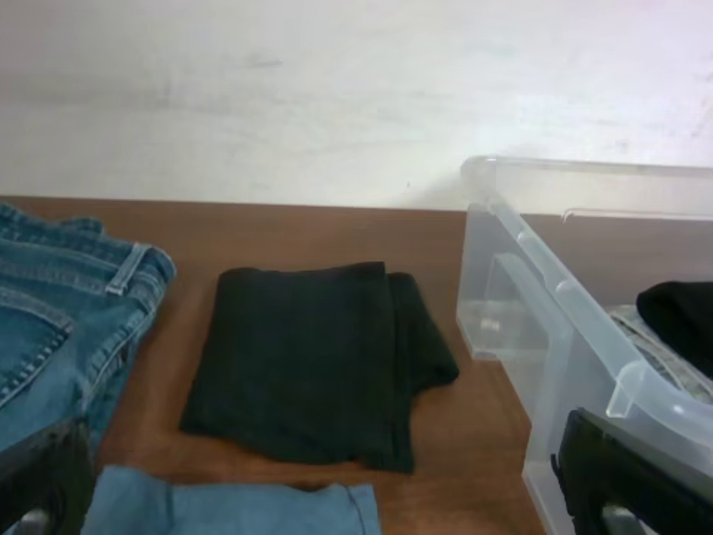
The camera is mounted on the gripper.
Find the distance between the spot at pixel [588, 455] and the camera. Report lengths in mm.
Approx. 87 millimetres.
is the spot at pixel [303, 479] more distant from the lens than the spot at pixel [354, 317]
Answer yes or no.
No.
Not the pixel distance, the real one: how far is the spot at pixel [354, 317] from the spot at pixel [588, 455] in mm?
Approx. 310 millimetres.
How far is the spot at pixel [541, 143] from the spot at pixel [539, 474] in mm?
Approx. 447 millimetres.
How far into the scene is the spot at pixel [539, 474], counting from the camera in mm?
Approx. 291 millimetres.
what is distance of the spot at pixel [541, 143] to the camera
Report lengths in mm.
Approx. 617 millimetres.
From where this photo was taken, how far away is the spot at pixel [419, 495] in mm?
Approx. 275 millimetres.
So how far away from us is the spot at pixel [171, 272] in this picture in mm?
Approx. 415 millimetres.
